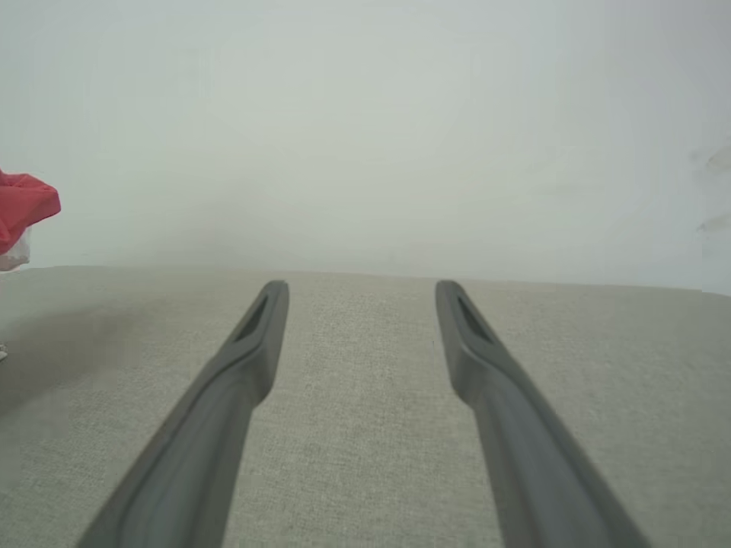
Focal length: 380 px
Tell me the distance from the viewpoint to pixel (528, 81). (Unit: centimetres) 47.7 cm
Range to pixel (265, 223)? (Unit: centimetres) 65.1 cm
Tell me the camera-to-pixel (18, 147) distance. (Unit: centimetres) 66.9 cm
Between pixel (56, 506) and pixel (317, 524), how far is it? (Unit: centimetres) 17.5 cm
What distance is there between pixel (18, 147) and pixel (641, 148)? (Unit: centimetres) 104.7 cm
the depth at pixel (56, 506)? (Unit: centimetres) 23.2 cm
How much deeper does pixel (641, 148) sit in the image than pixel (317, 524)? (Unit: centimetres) 27.3 cm
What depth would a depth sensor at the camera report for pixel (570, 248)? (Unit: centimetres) 57.5 cm
